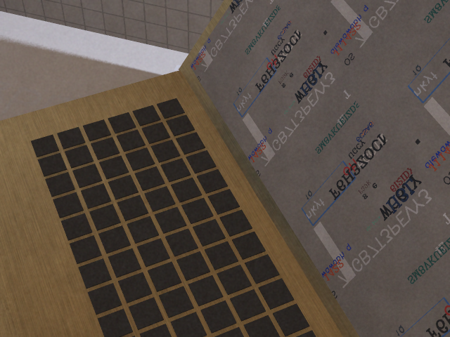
Input: Give the depth of the spot at pixel (269, 300) relative to the camera.
A) 0.263 metres
B) 0.417 metres
Output: B)
Input: Need depth of the spot at pixel (257, 250) from the camera.
A) 0.264 metres
B) 0.440 metres
C) 0.095 metres
D) 0.158 metres
Output: B)
Input: Work out how far the spot at pixel (242, 255) is from the camera's viewpoint.
A) 0.889 metres
B) 0.106 metres
C) 0.216 metres
D) 0.438 metres
Output: D)
Input: Looking at this photo, would you say the spot at pixel (129, 173) is nearer to the camera than the spot at pixel (398, 121)?
A) No
B) Yes
Output: A)
